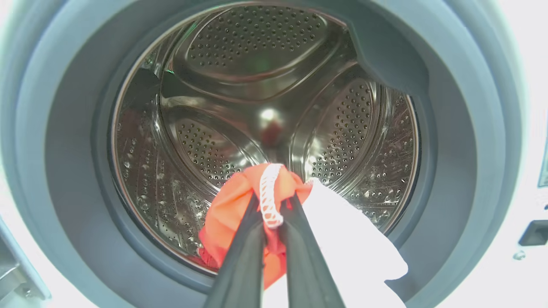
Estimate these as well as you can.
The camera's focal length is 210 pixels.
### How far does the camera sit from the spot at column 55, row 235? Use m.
0.163

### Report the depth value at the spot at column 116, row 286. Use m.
0.196

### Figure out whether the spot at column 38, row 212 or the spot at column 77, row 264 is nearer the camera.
spot at column 38, row 212

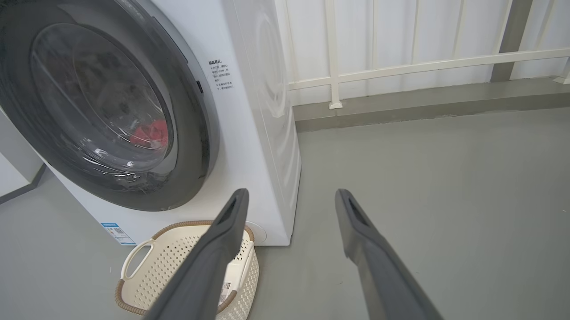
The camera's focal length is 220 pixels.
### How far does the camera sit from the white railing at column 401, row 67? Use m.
1.188

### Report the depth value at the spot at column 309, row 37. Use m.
1.203

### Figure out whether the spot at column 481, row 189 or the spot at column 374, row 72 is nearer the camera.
spot at column 481, row 189

